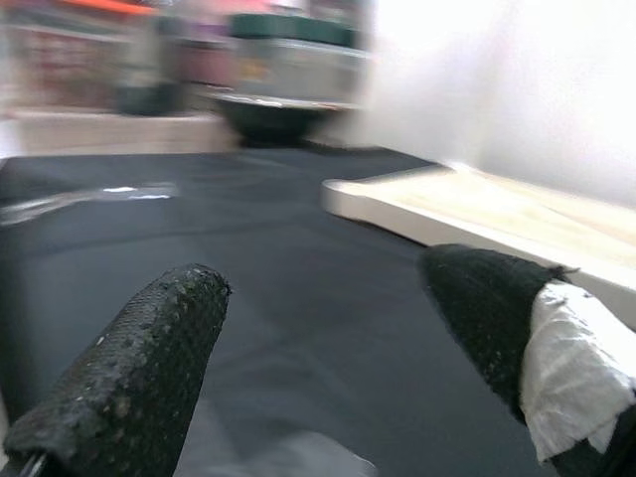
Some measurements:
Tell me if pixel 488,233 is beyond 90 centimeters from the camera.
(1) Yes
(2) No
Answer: 2
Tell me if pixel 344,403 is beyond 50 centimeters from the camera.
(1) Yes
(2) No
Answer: 2
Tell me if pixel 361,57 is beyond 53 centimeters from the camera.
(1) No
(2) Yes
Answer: 2
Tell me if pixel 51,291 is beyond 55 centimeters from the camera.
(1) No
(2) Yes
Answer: 1
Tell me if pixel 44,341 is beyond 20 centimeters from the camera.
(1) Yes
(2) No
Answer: 1
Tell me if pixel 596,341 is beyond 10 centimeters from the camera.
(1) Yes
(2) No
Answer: 2
